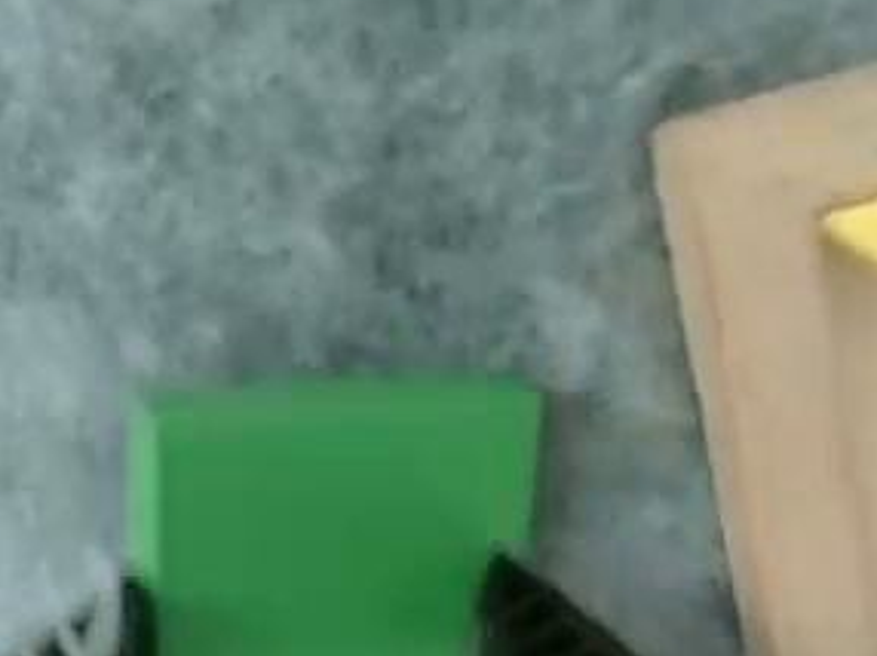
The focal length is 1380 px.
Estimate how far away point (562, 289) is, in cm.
11.4
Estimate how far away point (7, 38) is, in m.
0.108
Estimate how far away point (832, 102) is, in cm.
10.4
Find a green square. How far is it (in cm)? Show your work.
Location: (314, 519)
Edge pixels: (142, 580), (479, 580)
Span in the image = 479 - 142 = 337 px
Real span ≈ 2.8 cm
Depth = focal length · real span / span in the image = 1380 · 2.8 / 337 = 11.5 cm
